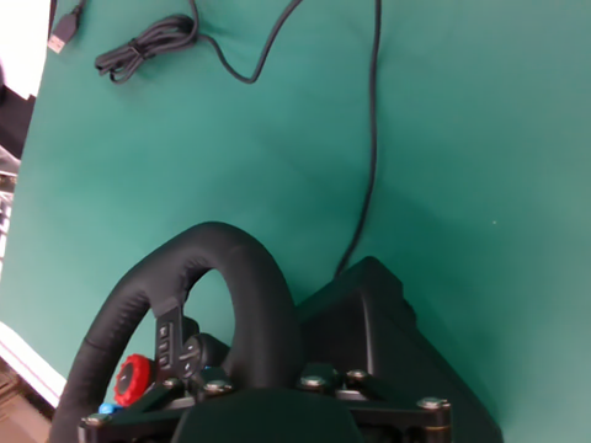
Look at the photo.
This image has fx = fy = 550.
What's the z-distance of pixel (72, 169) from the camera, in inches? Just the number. 21.1
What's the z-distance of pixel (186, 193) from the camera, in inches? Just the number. 19.1
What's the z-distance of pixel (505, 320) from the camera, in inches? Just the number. 15.4
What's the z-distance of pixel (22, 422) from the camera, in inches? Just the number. 79.4
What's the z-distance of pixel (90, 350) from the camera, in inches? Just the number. 15.5
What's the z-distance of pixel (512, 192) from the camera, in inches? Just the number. 14.4
